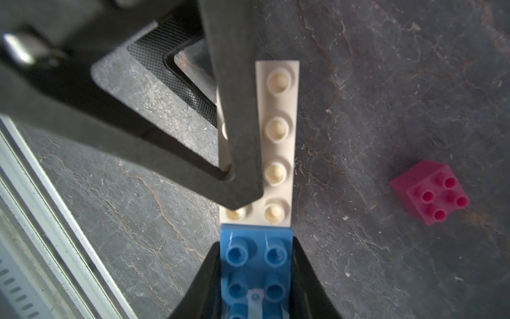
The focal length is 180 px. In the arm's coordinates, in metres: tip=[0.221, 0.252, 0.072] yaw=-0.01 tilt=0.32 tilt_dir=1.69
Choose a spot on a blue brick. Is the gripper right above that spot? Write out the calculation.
Blue brick: pixel (256, 265)
Going straight down, the gripper lands at: (252, 256)
Gap right in the image ≈ 0.002 m
Gap up in the image ≈ 0.011 m (measured in the arm's xy plane; from this camera angle, the point appears below the landing spot)
Image right, in the arm's axes = (cos(yaw), sin(yaw)) = (cos(-0.01), sin(-0.01)) = (1.000, -0.010)
Image up, in the arm's axes = (-sin(yaw), cos(yaw)) = (0.010, 1.000)
Move = gap right × image right + gap up × image up = 0.002 × (1.000, -0.010) + 0.011 × (0.010, 1.000) = (0.002, 0.011) m
New position = tip + move = (0.221, 0.252) + (0.002, 0.011) = (0.223, 0.263) m
Length of the move = √(0.002² + 0.011²) = 0.011 m
Lined up (within 0.02 m)? 0.011 < 0.02, so yes
